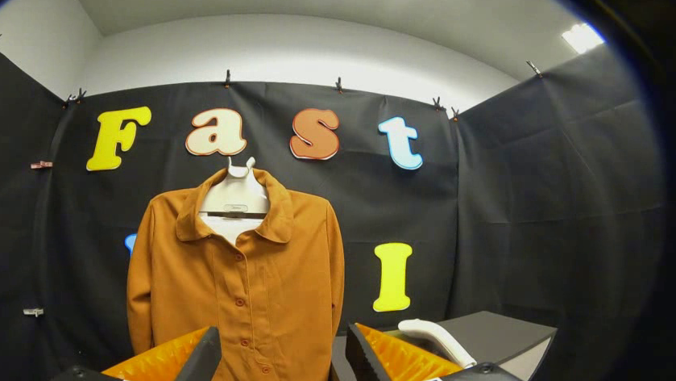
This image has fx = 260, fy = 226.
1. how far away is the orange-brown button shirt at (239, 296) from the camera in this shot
Approximately 0.421 m.
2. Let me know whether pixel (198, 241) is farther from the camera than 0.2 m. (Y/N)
Y.
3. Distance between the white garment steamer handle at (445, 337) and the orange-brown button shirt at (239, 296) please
Approximately 0.429 m.
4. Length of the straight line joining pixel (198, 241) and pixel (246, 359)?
Approximately 0.279 m.
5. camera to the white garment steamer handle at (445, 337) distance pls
Approximately 0.430 m.
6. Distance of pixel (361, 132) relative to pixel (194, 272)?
Approximately 0.916 m.
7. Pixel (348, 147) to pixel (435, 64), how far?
Approximately 1.128 m.
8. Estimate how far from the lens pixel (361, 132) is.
Approximately 1.116 m.
